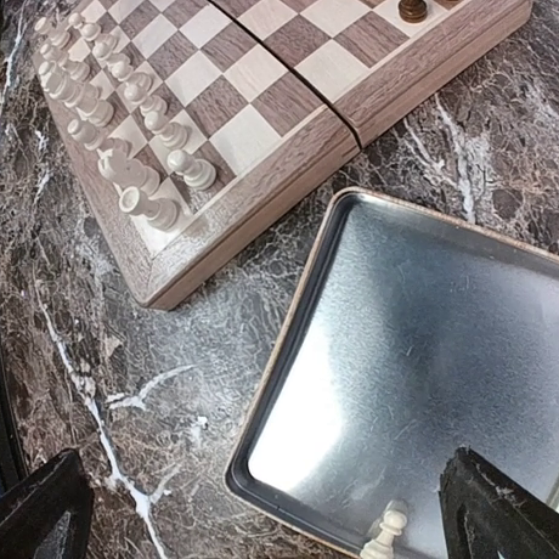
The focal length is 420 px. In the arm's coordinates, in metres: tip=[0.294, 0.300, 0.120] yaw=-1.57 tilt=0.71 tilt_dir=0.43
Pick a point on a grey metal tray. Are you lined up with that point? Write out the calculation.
Grey metal tray: at (439, 334)
Where the gripper would land if lowered straight down: (342, 413)
Error right in the image: about 0.048 m
Error up in the image: about 0.037 m
Image right, in the arm's axes = (cos(yaw), sin(yaw)) = (cos(-1.57), sin(-1.57)) = (0.001, -1.000)
Image up, in the arm's axes = (-sin(yaw), cos(yaw)) = (1.000, 0.001)
Move = error right * image right + error up * image up = 0.048 * (0.001, -1.000) + 0.037 * (1.000, 0.001) = (0.037, -0.048) m
Target = tip + move = (0.294, 0.300) + (0.037, -0.048) = (0.331, 0.252) m
Length of the move = sqrt(0.037^2 + (-0.048)^2) = 0.061 m
Lined up (within 0.02 m)? 0.061 >= 0.02, so no
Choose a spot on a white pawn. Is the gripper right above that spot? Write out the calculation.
White pawn: at (198, 173)
Where the gripper would land if lowered straight down: (342, 413)
Error right in the image: about -0.061 m
Error up in the image: about 0.119 m
Image right, in the arm's axes = (cos(yaw), sin(yaw)) = (cos(-1.57), sin(-1.57)) = (0.001, -1.000)
Image up, in the arm's axes = (-sin(yaw), cos(yaw)) = (1.000, 0.001)
Move = error right * image right + error up * image up = -0.061 * (0.001, -1.000) + 0.119 * (1.000, 0.001) = (0.119, 0.061) m
Target = tip + move = (0.294, 0.300) + (0.119, 0.061) = (0.413, 0.361) m
Length of the move = sqrt(0.119^2 + 0.061^2) = 0.134 m
Lined up (within 0.02 m)? 0.134 >= 0.02, so no
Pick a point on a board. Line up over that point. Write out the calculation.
Board: at (284, 72)
Where the gripper would land if lowered straight down: (342, 413)
Error right in the image: about -0.017 m
Error up in the image: about 0.176 m
Image right, in the arm's axes = (cos(yaw), sin(yaw)) = (cos(-1.57), sin(-1.57)) = (0.001, -1.000)
Image up, in the arm's axes = (-sin(yaw), cos(yaw)) = (1.000, 0.001)
Move = error right * image right + error up * image up = -0.017 * (0.001, -1.000) + 0.176 * (1.000, 0.001) = (0.176, 0.017) m
Target = tip + move = (0.294, 0.300) + (0.176, 0.017) = (0.470, 0.317) m
Length of the move = sqrt(0.176^2 + 0.017^2) = 0.177 m
Lined up to begin with (within 0.02 m)? 0.177 >= 0.02, so no
